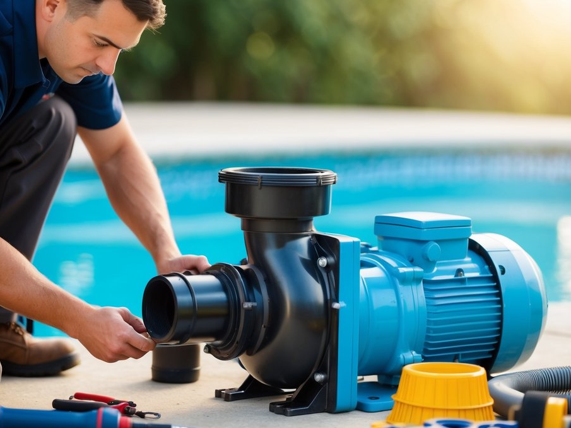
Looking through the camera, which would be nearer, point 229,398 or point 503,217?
point 229,398

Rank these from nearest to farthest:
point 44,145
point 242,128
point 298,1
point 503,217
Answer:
point 44,145, point 503,217, point 242,128, point 298,1

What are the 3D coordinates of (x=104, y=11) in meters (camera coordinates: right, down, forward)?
(-0.43, -0.48, 2.21)

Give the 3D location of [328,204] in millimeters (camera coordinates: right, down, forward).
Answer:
(106, -23, 2328)

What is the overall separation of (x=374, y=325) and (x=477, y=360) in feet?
1.27

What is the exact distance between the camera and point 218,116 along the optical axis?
11.0 m

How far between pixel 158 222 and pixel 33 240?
381mm

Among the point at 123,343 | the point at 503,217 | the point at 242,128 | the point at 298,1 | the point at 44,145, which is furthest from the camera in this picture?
the point at 298,1

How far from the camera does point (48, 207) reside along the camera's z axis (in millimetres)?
2870

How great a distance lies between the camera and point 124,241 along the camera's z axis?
6.36 m

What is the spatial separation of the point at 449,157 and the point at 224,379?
23.3ft

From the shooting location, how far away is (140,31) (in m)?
2.29

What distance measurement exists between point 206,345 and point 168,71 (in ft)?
39.7

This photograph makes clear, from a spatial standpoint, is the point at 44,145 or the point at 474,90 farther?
the point at 474,90

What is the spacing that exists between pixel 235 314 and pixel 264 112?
10029 millimetres

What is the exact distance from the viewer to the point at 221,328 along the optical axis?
2207mm

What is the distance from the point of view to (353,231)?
721 centimetres

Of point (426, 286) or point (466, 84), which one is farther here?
point (466, 84)

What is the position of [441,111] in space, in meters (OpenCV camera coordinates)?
(2.41, -1.59, 14.58)

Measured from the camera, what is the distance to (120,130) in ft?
9.40

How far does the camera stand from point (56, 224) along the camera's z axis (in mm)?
6960

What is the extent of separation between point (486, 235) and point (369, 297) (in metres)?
0.53

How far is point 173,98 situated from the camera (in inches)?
581
